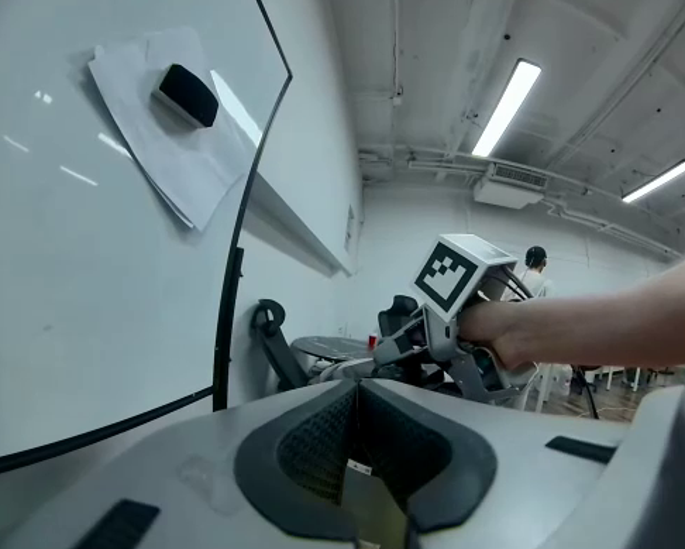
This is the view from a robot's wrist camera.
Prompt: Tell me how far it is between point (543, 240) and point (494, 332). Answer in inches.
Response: approximately 163.9 in

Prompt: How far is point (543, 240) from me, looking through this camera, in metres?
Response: approximately 2.730 m

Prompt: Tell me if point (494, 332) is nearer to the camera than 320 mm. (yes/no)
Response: yes

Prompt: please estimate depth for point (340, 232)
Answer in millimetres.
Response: approximately 2122 mm

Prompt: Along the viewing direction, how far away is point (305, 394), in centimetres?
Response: approximately 9.1 cm

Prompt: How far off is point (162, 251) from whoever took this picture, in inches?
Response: approximately 10.7 in

